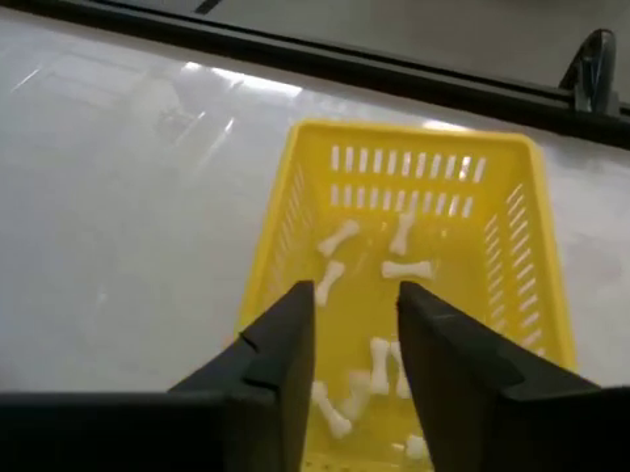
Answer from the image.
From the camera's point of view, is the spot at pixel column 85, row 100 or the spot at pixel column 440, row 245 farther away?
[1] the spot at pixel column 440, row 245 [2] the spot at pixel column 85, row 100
[2]
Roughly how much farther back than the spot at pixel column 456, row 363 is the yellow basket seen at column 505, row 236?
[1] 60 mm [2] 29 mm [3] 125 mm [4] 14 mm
[3]
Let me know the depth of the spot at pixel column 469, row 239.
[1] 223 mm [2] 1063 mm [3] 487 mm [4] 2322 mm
[1]
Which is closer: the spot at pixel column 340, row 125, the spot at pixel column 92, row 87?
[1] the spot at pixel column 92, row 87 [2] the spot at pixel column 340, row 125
[2]
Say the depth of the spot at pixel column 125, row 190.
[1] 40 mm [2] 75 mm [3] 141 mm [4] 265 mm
[4]
